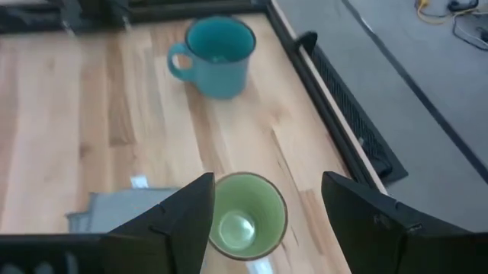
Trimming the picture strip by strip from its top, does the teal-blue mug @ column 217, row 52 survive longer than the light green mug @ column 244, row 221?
no

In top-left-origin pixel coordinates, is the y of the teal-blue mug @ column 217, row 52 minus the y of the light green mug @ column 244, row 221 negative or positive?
negative

